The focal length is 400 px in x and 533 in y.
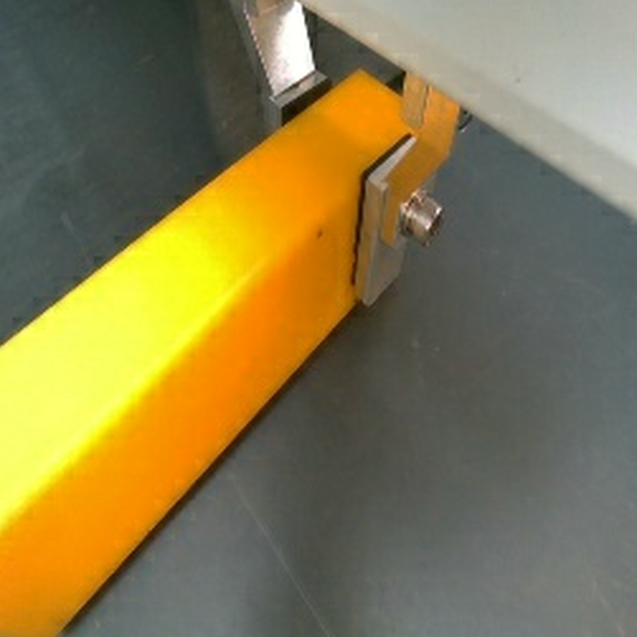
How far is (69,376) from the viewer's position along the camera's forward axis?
0.096 meters

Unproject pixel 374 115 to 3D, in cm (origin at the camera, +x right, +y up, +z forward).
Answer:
(1.9, 5.3, 13.9)

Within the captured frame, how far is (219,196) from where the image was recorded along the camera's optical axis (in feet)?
0.398

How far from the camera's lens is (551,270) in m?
0.174

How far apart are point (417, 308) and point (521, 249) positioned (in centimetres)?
5.6

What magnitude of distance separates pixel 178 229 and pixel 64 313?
1.36 inches

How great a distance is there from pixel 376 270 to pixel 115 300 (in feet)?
0.280

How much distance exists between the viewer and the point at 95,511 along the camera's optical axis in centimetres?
10.3

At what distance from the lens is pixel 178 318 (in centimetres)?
10.4

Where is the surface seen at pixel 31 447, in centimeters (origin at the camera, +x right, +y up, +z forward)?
(-6.6, -2.2, 8.9)

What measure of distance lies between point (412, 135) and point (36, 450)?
0.416 feet

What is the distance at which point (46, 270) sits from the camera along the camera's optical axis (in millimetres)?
145

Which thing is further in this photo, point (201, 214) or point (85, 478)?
point (201, 214)

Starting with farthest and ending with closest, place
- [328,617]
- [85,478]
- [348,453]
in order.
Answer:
[348,453], [328,617], [85,478]

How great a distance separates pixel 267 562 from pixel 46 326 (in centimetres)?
8.0

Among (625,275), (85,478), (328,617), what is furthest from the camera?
(625,275)

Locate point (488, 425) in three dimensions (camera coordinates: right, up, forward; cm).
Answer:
(6.1, -2.9, 14.2)

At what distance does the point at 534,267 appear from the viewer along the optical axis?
174 mm

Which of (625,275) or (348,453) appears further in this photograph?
(625,275)

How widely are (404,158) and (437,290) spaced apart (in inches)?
2.18

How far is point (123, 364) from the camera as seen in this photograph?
9.8cm

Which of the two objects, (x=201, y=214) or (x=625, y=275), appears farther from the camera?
(x=625, y=275)

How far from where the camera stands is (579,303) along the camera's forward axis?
0.167m
